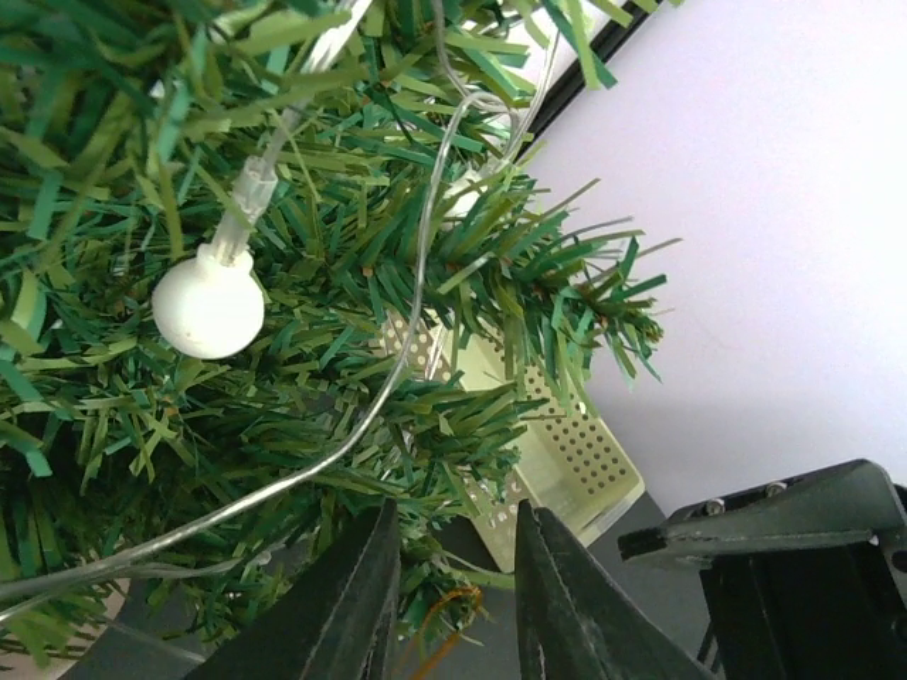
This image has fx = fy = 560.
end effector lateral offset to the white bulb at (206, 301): left 3.6 cm
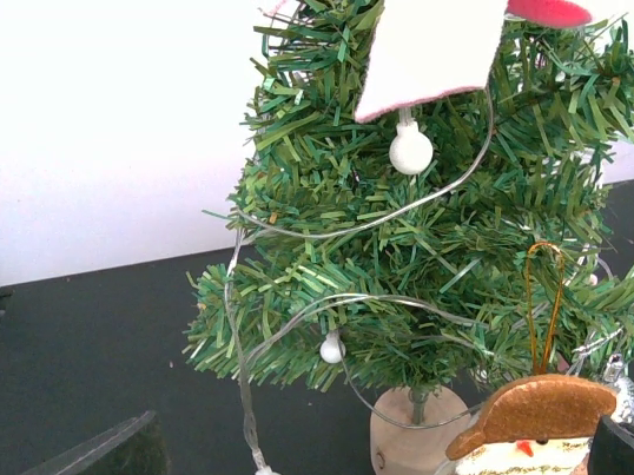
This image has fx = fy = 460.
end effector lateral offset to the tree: right 5.8 cm
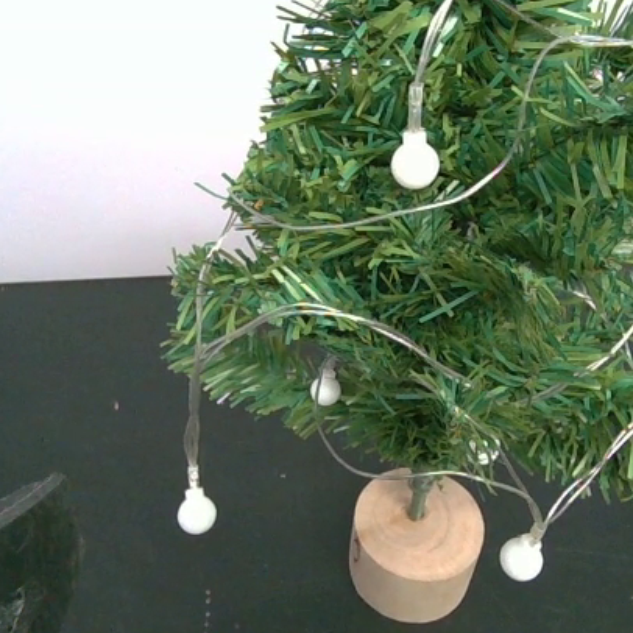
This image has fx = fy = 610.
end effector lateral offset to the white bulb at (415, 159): right 1.6 cm
